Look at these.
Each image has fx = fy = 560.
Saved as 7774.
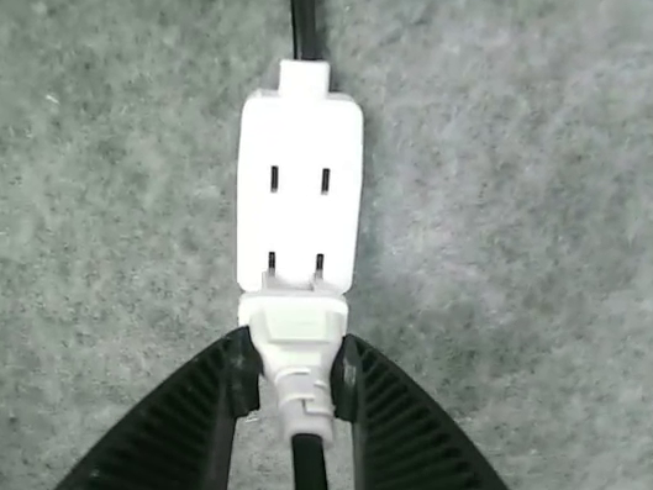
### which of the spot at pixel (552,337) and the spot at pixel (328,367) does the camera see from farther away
the spot at pixel (552,337)

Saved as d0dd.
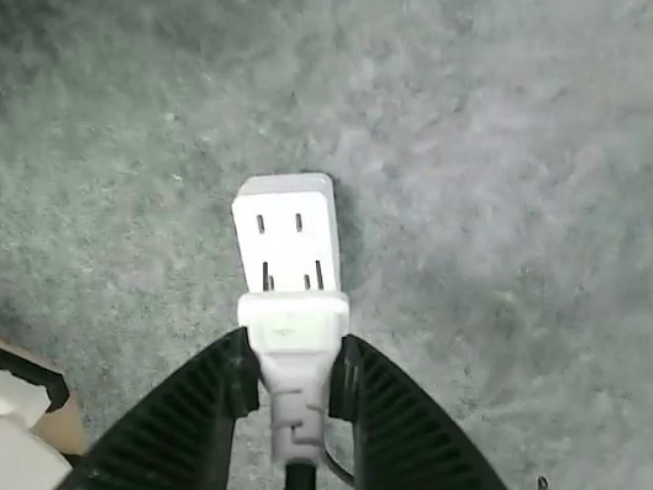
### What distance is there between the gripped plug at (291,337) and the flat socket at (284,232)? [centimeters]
around 6 centimetres

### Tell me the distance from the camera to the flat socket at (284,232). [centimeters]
around 17 centimetres

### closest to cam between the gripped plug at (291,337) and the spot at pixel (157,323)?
the gripped plug at (291,337)

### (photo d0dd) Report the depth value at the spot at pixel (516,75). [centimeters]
around 16 centimetres

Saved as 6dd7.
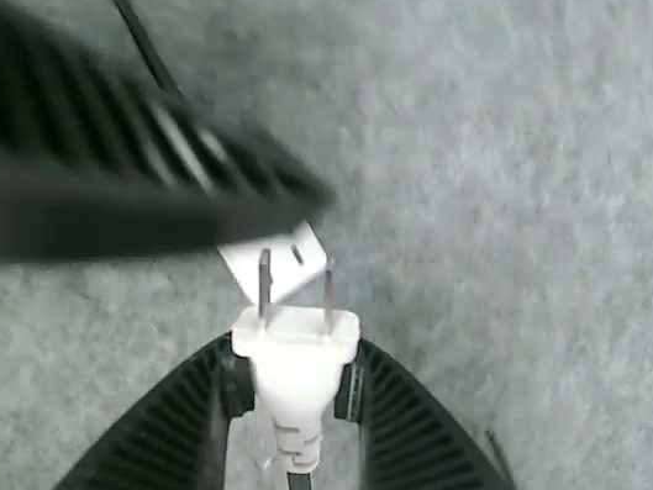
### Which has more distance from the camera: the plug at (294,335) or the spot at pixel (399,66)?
the spot at pixel (399,66)

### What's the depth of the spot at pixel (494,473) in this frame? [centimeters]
around 9 centimetres

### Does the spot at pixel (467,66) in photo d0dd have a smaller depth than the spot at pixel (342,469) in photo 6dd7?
yep

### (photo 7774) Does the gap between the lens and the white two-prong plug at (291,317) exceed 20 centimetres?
nope

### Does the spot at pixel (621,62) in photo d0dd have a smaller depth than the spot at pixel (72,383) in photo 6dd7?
yep

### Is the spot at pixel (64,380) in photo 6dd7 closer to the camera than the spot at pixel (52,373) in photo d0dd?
yep

